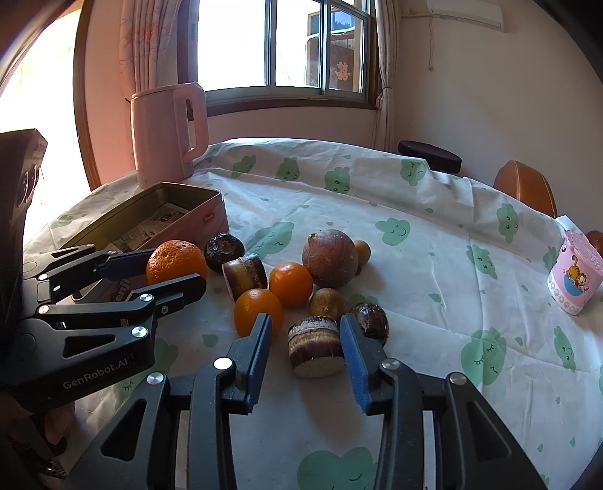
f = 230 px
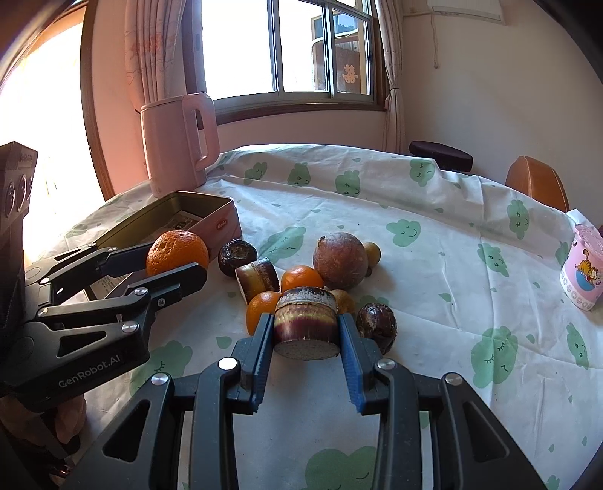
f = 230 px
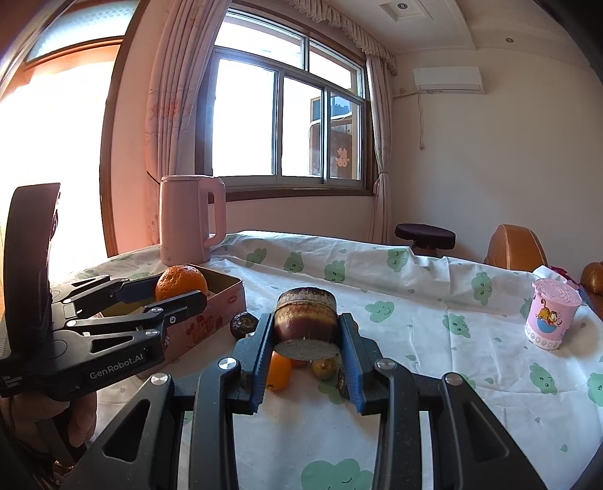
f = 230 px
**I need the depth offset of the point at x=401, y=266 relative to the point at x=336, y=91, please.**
-132.8 cm.

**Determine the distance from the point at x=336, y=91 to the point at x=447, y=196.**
154.2 cm.

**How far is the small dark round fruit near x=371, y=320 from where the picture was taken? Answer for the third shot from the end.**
13.6 cm.

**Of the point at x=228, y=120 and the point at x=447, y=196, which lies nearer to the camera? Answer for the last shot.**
The point at x=228, y=120.

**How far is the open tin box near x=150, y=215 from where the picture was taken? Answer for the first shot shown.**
30.0 cm.

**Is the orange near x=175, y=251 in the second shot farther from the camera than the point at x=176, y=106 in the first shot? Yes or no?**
No.

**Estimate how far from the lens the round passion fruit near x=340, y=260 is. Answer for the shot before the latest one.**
17.4 cm.

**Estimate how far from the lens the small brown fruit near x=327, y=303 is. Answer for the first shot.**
15.9 cm.

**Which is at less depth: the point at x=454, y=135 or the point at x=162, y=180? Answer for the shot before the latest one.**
The point at x=162, y=180.

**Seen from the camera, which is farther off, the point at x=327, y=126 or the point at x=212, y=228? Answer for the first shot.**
The point at x=327, y=126.

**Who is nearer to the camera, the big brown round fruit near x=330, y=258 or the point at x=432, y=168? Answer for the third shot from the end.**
The big brown round fruit near x=330, y=258.

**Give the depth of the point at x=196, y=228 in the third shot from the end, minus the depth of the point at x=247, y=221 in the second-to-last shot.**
-8.5 cm.

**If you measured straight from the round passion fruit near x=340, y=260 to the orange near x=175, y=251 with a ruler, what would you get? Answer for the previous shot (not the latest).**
11.7 cm.

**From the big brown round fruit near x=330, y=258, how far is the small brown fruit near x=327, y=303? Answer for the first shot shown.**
3.4 cm.

